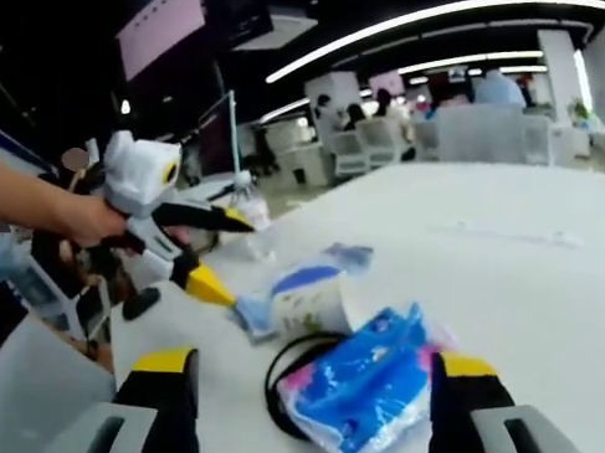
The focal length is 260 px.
Input: Is pixel [286, 68] nearer to the point the photo was taken from than pixel [328, 442]? Return JSON.
Output: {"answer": false}
Input: Guess how far pixel [163, 305] is from the lens. Report lengths in centimeters. Return JSON.
Output: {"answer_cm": 44.1}
Input: Does pixel [504, 171] sit beyond the 40 cm mark from the camera? Return JSON.
Output: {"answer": true}
Input: How far away from the viewer does pixel [455, 266] sit, in centimeters? Return JSON.
Output: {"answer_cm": 32.3}
Input: closer to camera: pixel [404, 273] or pixel [435, 65]? Return JSON.
Output: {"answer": "pixel [404, 273]"}
Input: How far is pixel [286, 68] located from pixel [328, 442], in centimeters? Return JSON.
Output: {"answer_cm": 552.0}
